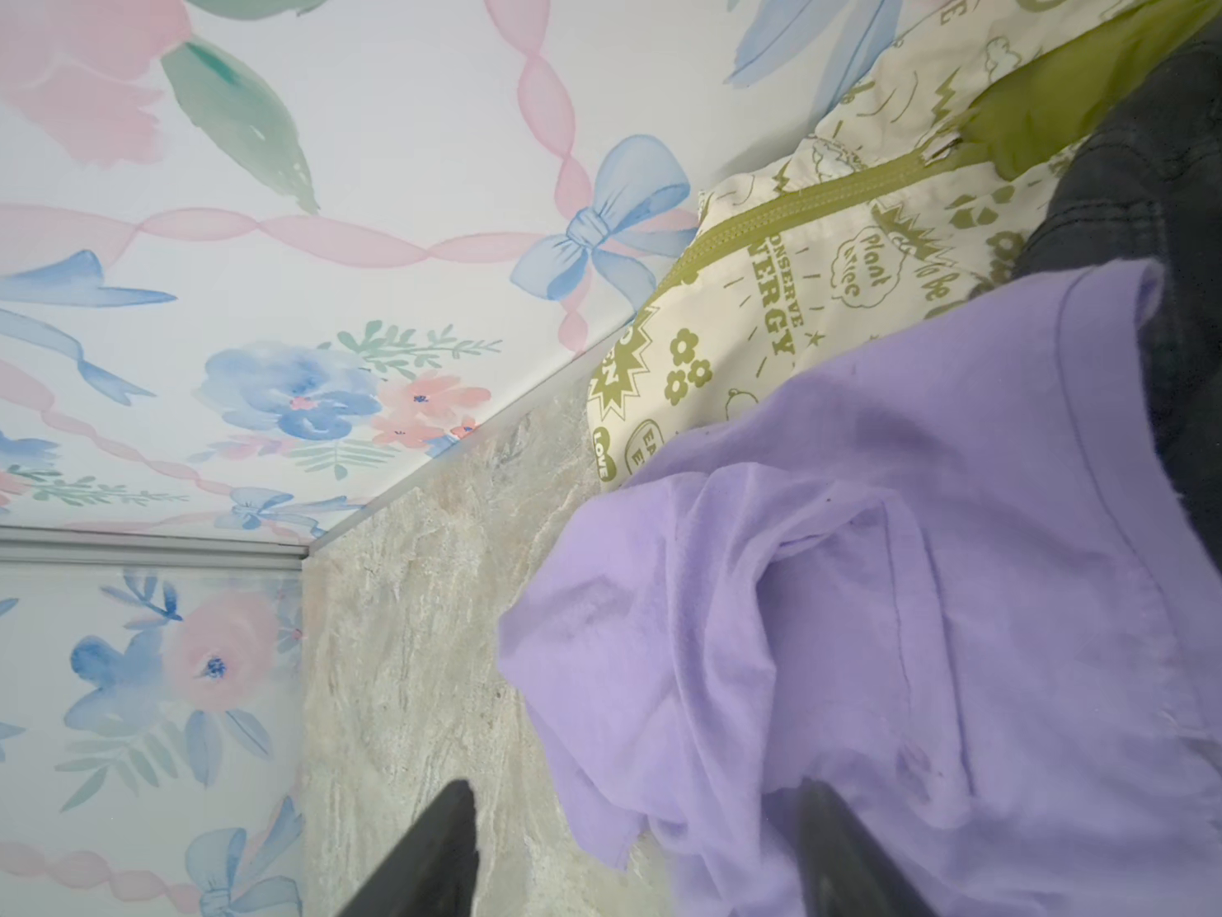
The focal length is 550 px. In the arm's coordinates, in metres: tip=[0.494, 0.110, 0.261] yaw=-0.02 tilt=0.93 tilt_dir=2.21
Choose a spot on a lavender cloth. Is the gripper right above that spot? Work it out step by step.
Lavender cloth: pixel (895, 589)
Going straight down, the gripper lands at: (628, 814)
Gap right in the picture ≈ 0.021 m
Gap up in the picture ≈ 0.039 m
Picture right, in the arm's axes = (cos(yaw), sin(yaw)) = (cos(-0.02), sin(-0.02)) = (1.000, -0.020)
Picture up, in the arm's axes = (-sin(yaw), cos(yaw)) = (0.020, 1.000)
Move = gap right · picture right + gap up · picture up = 0.021 · (1.000, -0.020) + 0.039 · (0.020, 1.000) = (0.022, 0.039) m
Target = tip + move = (0.494, 0.110) + (0.022, 0.039) = (0.516, 0.149) m
Length of the move = √(0.022² + 0.039²) = 0.045 m
Lined up (within 0.02 m)? 0.045 ≥ 0.02, so no
